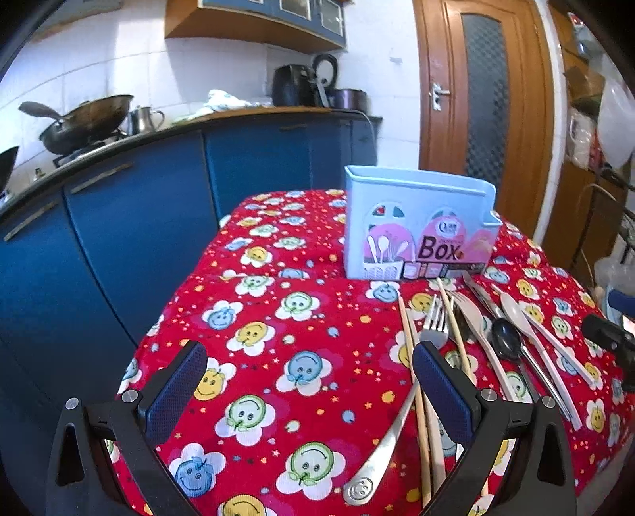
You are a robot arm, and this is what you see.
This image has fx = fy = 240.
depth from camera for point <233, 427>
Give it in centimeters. 13.2 centimeters.
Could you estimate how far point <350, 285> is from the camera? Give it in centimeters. 24.6 centimeters.
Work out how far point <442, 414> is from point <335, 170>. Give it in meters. 1.163 meters.
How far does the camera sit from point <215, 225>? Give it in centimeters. 65.8 centimeters.
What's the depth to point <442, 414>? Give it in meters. 0.073 meters.
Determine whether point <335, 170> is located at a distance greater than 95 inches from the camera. No.
